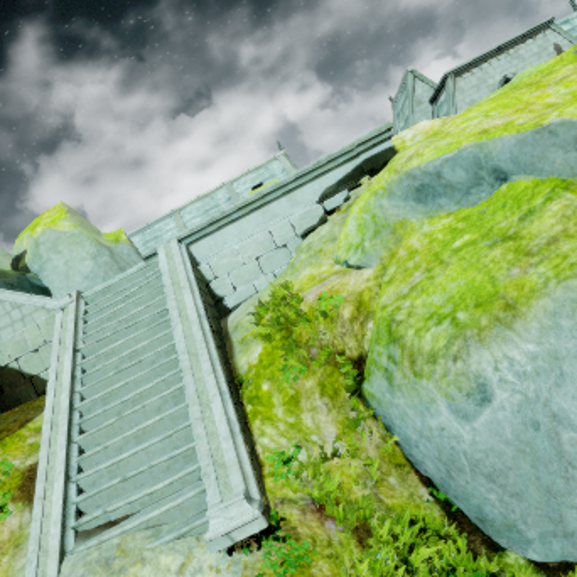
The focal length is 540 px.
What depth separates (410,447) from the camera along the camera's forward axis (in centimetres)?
682

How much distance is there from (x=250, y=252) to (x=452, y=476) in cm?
672

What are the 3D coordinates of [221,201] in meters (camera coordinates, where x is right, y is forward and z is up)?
(-6.68, 52.29, 8.30)

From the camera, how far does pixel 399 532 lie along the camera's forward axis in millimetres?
6061

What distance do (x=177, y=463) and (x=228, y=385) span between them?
1.80 metres

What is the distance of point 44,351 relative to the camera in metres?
11.2

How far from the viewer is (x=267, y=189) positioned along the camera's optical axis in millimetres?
12041

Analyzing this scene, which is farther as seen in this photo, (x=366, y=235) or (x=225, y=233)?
(x=225, y=233)

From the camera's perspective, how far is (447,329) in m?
6.40

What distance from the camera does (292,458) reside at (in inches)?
276

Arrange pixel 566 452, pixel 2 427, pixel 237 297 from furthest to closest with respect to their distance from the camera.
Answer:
pixel 237 297
pixel 2 427
pixel 566 452

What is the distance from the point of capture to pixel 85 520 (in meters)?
6.83

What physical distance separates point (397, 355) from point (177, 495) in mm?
3319

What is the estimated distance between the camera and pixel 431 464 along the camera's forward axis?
654 cm

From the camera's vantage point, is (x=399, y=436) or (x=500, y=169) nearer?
(x=399, y=436)

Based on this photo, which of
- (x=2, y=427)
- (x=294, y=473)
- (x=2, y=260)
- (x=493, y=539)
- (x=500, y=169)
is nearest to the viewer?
(x=493, y=539)

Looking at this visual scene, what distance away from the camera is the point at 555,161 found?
24.4 feet

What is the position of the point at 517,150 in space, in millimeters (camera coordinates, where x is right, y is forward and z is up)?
(3070, 7830, 1853)

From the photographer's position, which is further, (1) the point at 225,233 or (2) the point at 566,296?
(1) the point at 225,233

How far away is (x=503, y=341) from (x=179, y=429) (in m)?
4.39

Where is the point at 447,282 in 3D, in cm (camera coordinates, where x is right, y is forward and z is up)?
(200, 715, 6)

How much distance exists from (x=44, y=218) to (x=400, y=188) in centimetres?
1762

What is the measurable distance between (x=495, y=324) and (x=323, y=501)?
283cm
